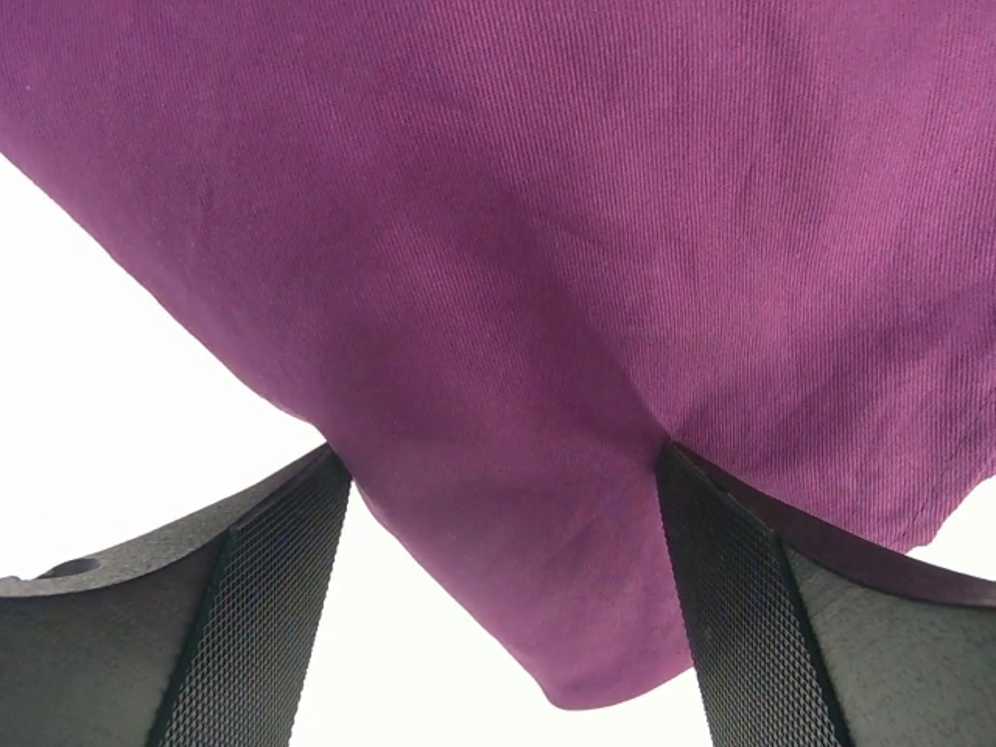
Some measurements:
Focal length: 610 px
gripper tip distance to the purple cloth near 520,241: 56 millimetres
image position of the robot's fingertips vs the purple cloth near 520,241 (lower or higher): lower
